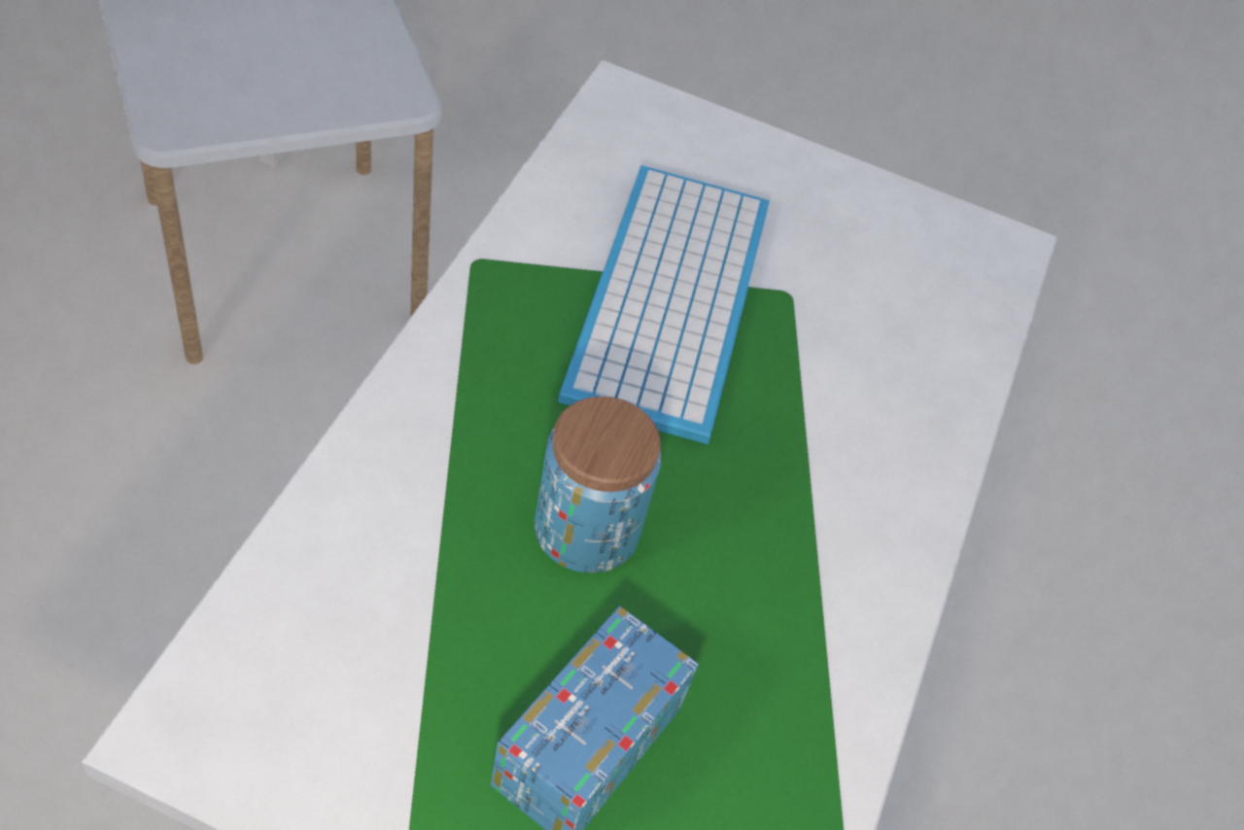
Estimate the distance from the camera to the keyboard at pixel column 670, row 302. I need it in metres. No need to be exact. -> 1.18 metres from the camera.
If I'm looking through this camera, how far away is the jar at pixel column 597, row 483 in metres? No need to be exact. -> 0.92 metres from the camera.
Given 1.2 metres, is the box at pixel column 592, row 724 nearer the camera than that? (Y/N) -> Y
